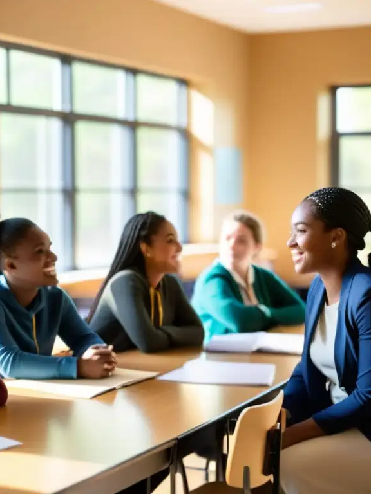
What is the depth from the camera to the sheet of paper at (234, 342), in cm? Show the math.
Edge pixels: (203, 344), (259, 342)
Physical size across the view ≈ 22.7 cm
Size in pixels = √((259 - 203)² + (344 - 342)²) = 56 px
Focal length ≈ 850 px
Distance from the camera = focal length · physical size / size in pixels = 850 · 22.7 / 56 = 344.6 cm
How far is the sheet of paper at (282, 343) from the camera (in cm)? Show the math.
Edge pixels: (258, 341), (303, 345)
Physical size across the view ≈ 18.9 cm
Size in pixels = √((303 - 258)² + (345 - 341)²) = 45 px
Distance from the camera = focal length · physical size / size in pixels = 850 · 18.9 / 45 = 357.0 cm
